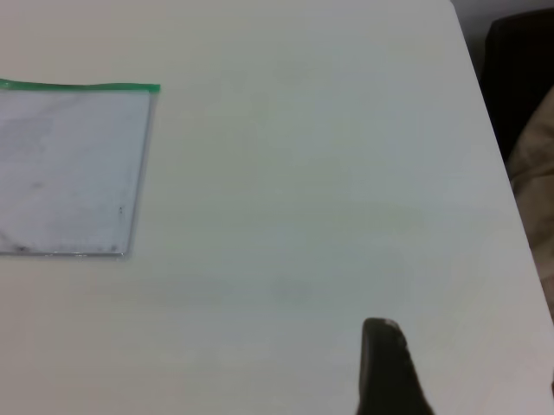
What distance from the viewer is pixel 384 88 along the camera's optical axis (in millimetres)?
629

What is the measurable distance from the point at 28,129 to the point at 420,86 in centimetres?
45.3

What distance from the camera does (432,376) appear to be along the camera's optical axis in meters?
0.456

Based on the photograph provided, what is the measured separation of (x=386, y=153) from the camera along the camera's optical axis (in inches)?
22.78

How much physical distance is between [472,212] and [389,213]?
0.083 meters

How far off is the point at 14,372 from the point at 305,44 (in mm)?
486

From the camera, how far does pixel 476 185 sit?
0.557m

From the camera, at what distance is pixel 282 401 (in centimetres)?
44.4

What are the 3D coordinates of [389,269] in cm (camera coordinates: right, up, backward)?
(11.3, -5.5, -50.7)

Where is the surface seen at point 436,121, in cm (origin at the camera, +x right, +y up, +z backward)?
(18.7, 10.3, -60.3)

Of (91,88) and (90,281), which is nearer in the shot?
(90,281)

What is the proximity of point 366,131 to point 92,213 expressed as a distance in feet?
1.013

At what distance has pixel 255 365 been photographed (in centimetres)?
46.0

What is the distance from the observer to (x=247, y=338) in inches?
18.58

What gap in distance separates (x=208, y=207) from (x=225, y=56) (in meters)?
0.220

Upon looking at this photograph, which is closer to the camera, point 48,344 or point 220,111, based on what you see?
point 48,344

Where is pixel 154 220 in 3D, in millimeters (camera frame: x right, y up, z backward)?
(-119, -8, -534)

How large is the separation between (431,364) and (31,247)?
389 mm

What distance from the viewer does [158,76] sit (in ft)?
2.090

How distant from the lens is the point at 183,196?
54.9 centimetres

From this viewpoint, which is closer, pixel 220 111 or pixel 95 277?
pixel 95 277
